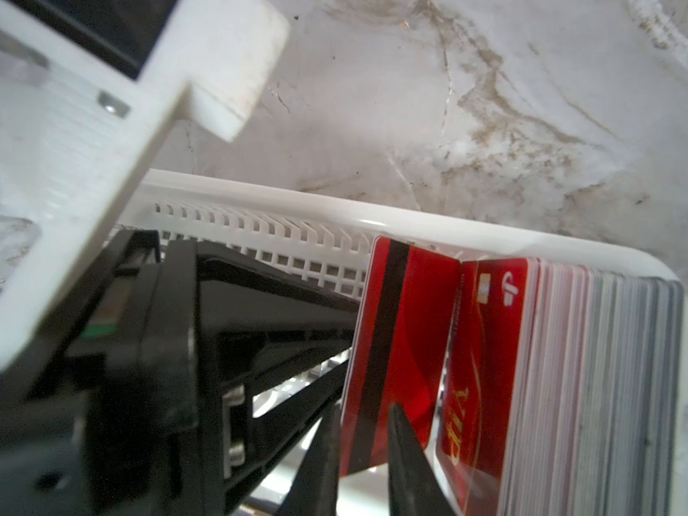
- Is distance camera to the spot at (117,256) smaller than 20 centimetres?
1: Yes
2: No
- 1
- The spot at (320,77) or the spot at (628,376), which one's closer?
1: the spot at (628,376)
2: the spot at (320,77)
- 1
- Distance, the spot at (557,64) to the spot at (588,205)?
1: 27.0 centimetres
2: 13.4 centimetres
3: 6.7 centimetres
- 3
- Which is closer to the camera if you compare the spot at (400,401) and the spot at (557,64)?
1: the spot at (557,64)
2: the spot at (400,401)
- 2
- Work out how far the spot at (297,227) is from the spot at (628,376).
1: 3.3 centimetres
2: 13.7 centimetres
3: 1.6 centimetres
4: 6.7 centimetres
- 2
